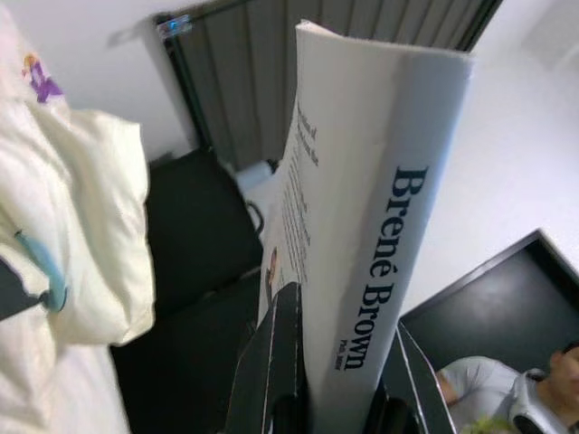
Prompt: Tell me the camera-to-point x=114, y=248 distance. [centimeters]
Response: 43.7 centimeters.

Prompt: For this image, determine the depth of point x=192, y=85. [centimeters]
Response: 105.5 centimeters.

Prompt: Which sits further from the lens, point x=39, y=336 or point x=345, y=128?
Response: Point x=39, y=336.

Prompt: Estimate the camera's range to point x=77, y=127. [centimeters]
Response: 43.0 centimeters.

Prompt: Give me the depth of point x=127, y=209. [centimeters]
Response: 44.3 centimeters.

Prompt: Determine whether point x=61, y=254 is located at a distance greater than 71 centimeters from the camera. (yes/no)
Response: No.

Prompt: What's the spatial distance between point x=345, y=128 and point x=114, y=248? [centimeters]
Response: 43.7 centimeters.

